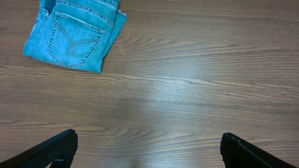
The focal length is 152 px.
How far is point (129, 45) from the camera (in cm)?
47.6
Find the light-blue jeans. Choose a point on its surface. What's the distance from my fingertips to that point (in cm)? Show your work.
Where the fingertips would meet: pixel (148, 138), depth ≈ 9.5 cm
Light-blue jeans: pixel (72, 34), depth ≈ 41.9 cm
Forward = object depth − fingertip depth = 41.9 − 9.5 = 32.4 cm
Right of the fingertips ≈ -21.4 cm
Down from the fingertips ≈ -17.2 cm
Total distance = √(forward² + right² + down²) = √(32.4² + (-21.4)² + (-17.2)²) = 42.5 cm
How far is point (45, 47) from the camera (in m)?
0.413
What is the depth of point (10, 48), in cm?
47.3
